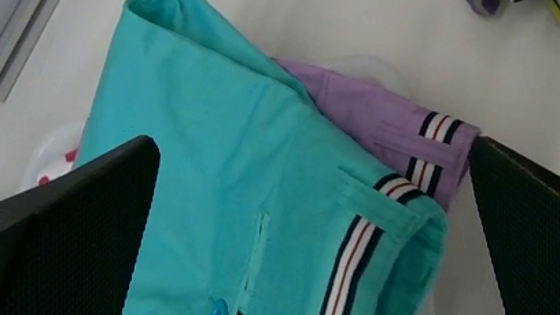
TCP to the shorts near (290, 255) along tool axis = 1.8 centimetres
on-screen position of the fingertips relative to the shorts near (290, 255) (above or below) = above
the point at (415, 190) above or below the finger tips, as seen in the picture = below
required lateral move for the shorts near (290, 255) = left
